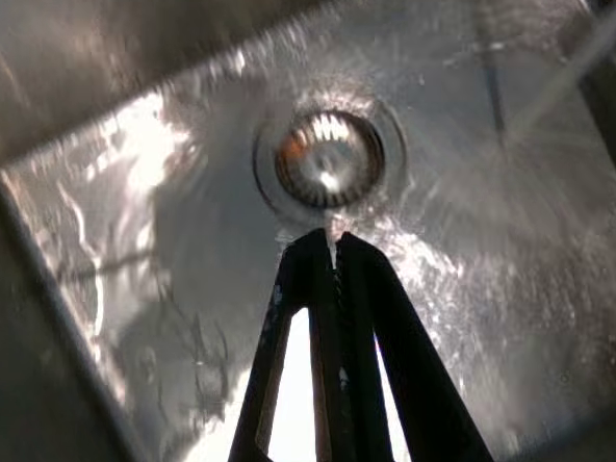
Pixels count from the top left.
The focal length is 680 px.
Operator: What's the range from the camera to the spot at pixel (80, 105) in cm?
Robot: 49.1
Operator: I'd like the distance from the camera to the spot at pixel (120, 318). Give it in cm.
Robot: 51.1
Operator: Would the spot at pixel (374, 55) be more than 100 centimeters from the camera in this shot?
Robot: Nope
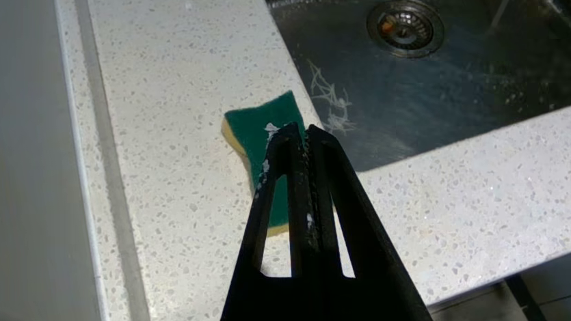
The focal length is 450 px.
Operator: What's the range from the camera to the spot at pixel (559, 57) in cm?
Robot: 63.8
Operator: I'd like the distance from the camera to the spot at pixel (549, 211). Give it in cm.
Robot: 30.6
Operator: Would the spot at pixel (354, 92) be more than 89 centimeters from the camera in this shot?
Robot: Nope
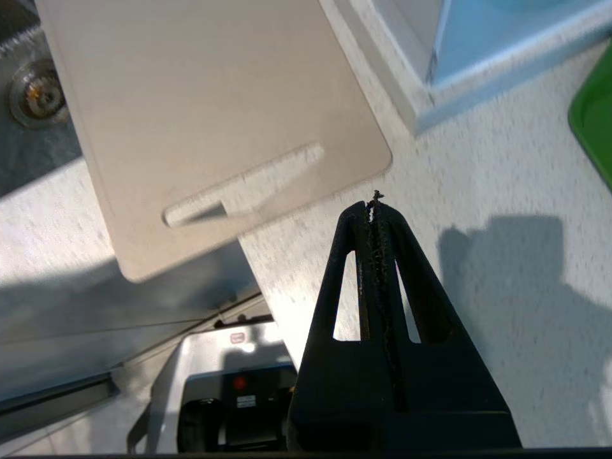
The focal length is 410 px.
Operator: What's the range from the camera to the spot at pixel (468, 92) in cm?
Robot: 30.0
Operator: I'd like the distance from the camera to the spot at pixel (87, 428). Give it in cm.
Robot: 129.6
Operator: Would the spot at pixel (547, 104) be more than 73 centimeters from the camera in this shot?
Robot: Nope
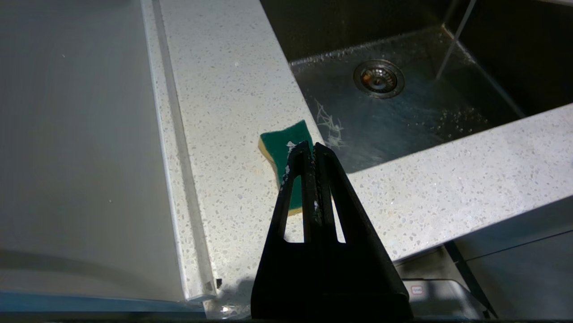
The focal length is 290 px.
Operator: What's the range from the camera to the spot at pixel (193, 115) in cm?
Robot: 35.2
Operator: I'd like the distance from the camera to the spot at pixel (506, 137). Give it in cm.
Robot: 33.4
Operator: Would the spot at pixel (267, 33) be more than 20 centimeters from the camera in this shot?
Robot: Yep
